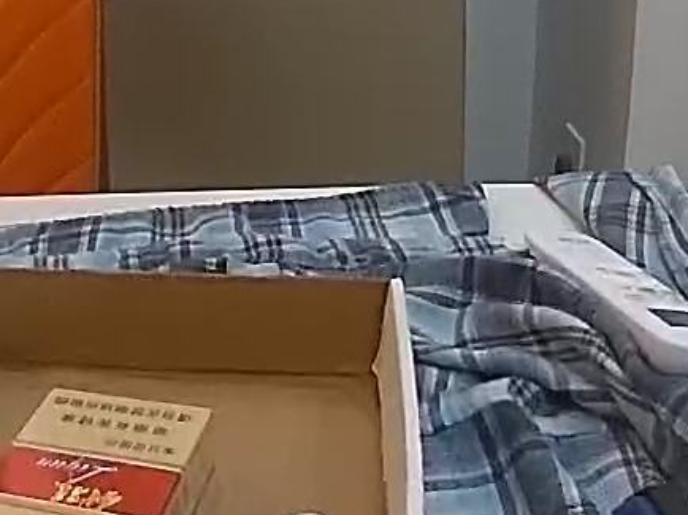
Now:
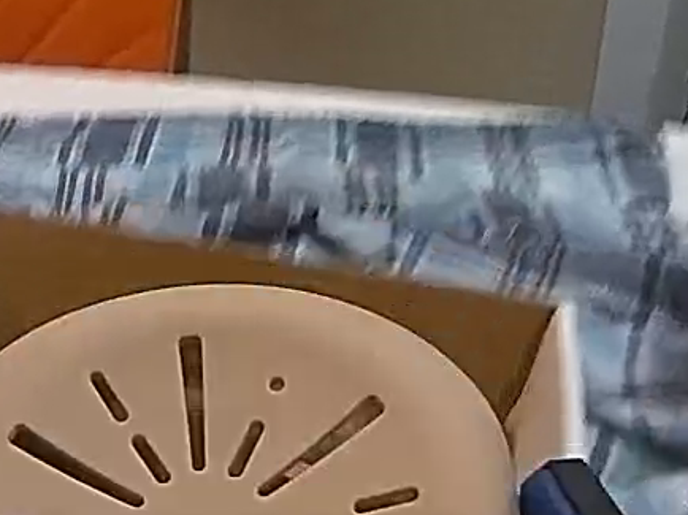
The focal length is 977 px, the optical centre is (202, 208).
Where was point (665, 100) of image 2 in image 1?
hidden
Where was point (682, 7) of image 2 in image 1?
[543, 107]
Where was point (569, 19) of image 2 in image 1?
[433, 129]
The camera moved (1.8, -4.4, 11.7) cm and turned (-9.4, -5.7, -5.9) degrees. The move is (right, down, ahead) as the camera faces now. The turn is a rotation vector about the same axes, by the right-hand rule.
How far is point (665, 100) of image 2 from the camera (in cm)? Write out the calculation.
Match in image 1: hidden, so can't triangulate
Estimated depth ≈ 144.6 cm
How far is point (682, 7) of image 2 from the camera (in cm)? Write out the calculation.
Match in image 1: (543, 107)
Lens distortion: too large to triangulate
Estimated depth ≈ 138.4 cm
